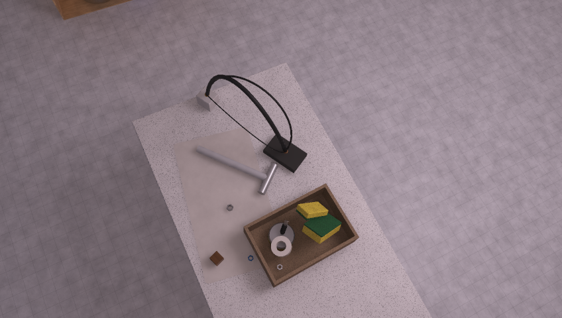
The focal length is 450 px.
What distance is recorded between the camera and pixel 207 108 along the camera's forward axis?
63.29 inches

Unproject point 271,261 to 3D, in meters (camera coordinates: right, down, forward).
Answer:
(-0.030, 0.324, 1.432)

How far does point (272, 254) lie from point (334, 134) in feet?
3.52

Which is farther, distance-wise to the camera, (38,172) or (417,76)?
(417,76)

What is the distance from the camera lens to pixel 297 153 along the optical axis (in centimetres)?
155.1

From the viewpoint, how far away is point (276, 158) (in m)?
1.54

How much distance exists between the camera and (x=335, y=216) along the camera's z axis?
1.50 metres

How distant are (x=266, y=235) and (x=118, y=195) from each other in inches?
40.65

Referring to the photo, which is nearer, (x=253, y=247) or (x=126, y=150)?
(x=253, y=247)

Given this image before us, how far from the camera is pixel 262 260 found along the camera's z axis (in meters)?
1.36

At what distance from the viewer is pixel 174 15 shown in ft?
8.50

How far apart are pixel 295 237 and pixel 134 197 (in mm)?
1042

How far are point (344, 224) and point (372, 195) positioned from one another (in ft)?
2.78

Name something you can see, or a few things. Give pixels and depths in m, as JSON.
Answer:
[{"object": "sponge", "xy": [321, 228], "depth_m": 1.371}, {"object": "block", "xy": [217, 258], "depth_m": 1.397}, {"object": "hammer", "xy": [242, 168], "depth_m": 1.519}]

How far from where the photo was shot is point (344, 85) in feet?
8.17

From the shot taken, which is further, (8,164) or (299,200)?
(8,164)

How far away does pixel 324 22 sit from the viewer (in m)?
2.64

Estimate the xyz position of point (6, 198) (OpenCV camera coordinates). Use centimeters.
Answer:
(-130.0, 18.7, 214.3)
